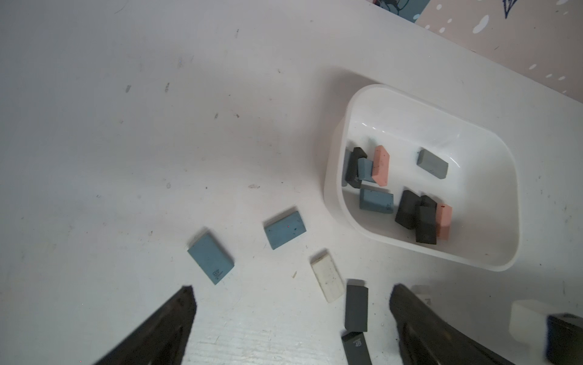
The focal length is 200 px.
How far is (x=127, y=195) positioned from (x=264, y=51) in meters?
0.234

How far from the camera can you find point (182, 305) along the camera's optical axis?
0.086 meters

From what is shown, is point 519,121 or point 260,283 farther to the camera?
point 519,121

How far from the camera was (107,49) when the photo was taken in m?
0.235

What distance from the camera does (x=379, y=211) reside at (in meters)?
0.269

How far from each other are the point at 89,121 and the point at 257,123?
0.580 feet

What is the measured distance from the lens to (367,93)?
234mm

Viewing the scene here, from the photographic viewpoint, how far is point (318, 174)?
10.49 inches

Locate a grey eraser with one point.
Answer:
(431, 163)

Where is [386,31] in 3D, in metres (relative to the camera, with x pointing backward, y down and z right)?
(-0.345, -0.231, 0.162)

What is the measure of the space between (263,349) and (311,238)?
0.119 meters

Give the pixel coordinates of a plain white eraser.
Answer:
(327, 277)

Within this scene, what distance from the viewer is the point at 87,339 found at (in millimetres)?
185

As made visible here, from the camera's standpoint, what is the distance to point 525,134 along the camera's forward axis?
37.8 cm

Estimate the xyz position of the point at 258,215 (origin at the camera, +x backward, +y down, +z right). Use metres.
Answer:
(-0.239, 0.040, -0.037)

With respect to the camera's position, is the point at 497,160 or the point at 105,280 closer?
the point at 105,280

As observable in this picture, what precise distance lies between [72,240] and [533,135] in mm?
702

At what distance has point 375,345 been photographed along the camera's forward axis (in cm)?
24.1

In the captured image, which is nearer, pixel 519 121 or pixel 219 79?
pixel 219 79
